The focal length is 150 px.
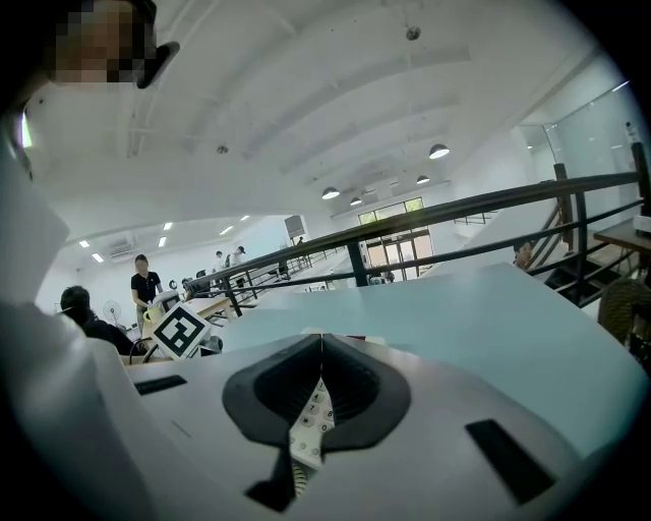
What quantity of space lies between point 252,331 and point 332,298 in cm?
37.3

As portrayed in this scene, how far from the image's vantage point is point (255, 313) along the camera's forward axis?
0.74 meters

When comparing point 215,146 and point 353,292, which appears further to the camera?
point 215,146

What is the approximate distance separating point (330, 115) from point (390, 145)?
236.9 centimetres

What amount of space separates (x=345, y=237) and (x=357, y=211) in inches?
251.33

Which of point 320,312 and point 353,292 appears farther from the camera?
point 353,292

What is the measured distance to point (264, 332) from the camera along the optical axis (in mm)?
538

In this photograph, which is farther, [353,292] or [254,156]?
[254,156]

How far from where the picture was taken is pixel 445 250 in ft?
18.84

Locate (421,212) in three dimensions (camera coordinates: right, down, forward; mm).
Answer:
(424, -201, 597)

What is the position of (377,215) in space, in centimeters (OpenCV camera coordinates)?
(233.9, -189.8, 649.5)

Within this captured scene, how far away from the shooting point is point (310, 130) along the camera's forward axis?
10.559 ft

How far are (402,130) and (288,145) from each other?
10.773ft

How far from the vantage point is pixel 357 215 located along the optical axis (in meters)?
6.64

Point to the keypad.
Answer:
(308, 419)

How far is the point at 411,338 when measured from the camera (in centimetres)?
30.8

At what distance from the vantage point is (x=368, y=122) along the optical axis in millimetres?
3172

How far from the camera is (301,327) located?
51.7 centimetres
